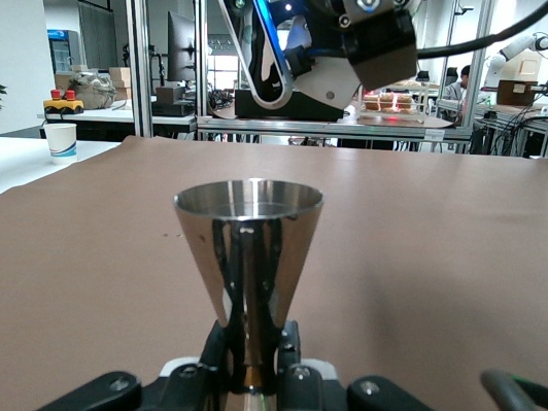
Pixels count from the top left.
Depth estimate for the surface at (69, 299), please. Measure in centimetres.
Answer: Around 37.0 centimetres.
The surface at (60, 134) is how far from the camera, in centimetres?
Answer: Around 89.7 centimetres.
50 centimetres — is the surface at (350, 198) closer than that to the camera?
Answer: Nope.
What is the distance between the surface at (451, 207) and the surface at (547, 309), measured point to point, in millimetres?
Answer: Around 303 millimetres.
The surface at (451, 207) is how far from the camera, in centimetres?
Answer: Around 66.1 centimetres.
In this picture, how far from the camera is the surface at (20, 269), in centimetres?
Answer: Around 42.0 centimetres.
